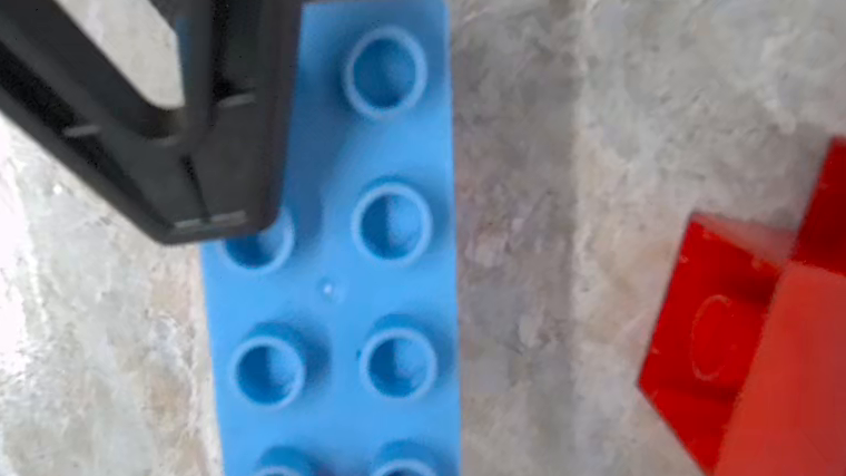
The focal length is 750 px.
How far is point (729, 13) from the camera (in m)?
0.120
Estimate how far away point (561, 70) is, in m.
0.123
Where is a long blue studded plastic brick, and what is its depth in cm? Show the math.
Pixel: (336, 292)
Opposite edges: (202, 255), (455, 248)
Apparent size = √((455 - 202)² + (255 - 248)²) = 253 px
Physical size ≈ 3.1 cm
Depth = focal length × physical size / apparent size = 750 × 3.1 / 253 = 9.2 cm
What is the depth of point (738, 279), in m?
0.118
